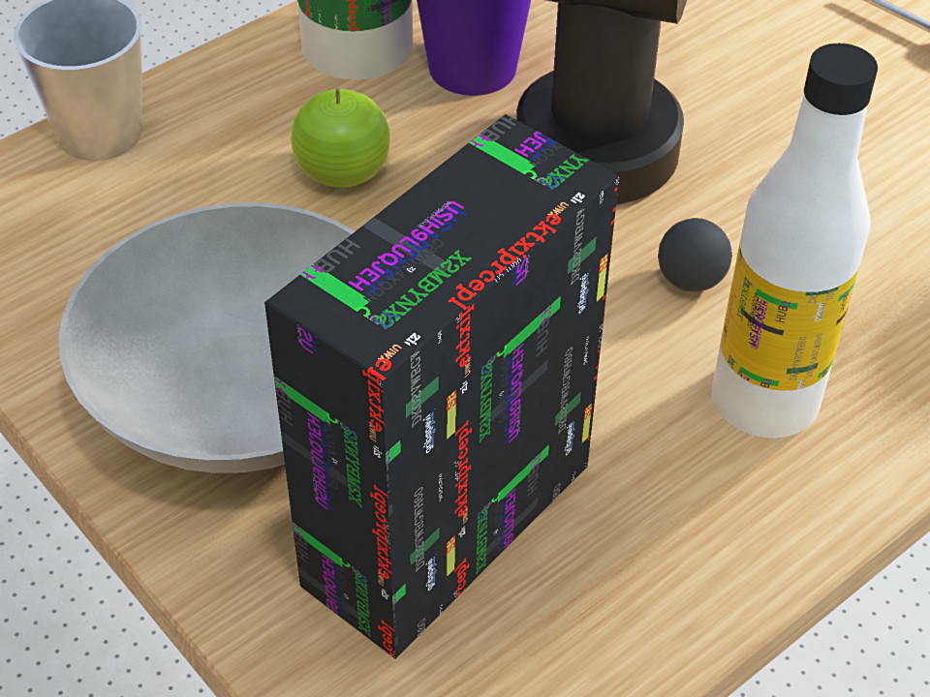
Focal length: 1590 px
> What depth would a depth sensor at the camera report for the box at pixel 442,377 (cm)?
65.2 centimetres
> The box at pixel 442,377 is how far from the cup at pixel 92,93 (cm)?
40.6 centimetres
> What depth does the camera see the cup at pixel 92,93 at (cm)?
95.4 centimetres
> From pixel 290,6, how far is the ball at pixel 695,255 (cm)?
37.8 centimetres
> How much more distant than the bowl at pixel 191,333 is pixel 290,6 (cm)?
21.2 centimetres
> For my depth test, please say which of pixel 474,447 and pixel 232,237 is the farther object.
Pixel 232,237
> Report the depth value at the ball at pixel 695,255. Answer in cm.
90.2 centimetres
